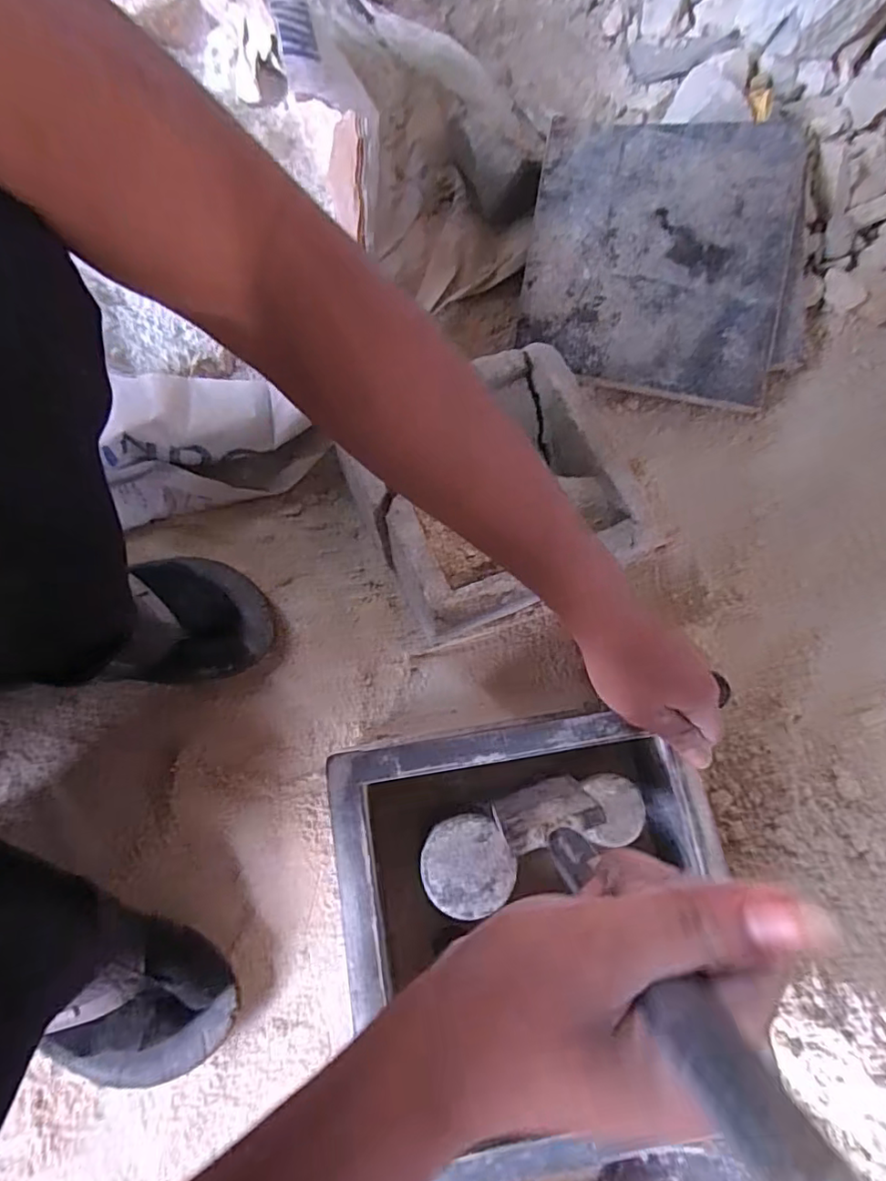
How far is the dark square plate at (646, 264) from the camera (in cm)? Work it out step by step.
Edge pixels: (700, 122), (701, 405)
Actual span ~ 28.0 cm
Span in the image = sqrt((701 - 700)**2 + (405 - 122)**2) = 283 px
Focal length ~ 580 px
Depth = focal length * actual span / span in the image = 580 * 28.0 / 283 = 57.4 cm
